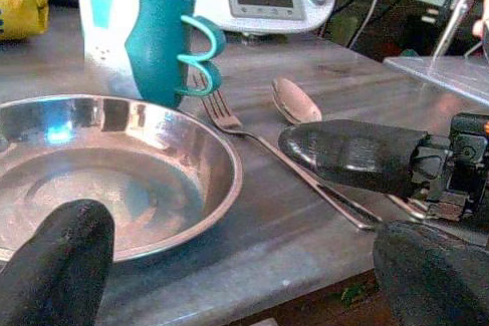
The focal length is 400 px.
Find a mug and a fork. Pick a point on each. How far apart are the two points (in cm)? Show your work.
Mug: at (138, 20), depth ≈ 25.1 cm
Fork: at (216, 107), depth ≈ 34.7 cm
Gap in the image plane ≈ 5.9 cm
Depth gap = 34.7 - 25.1 = 9.6 cm
Distance = sqrt(gap in the image plane^2 + depth gap^2) = sqrt(5.9^2 + 9.6^2) = 11.3 cm
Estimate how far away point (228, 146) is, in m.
0.236
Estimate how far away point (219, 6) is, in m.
0.515
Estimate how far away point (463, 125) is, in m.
0.180
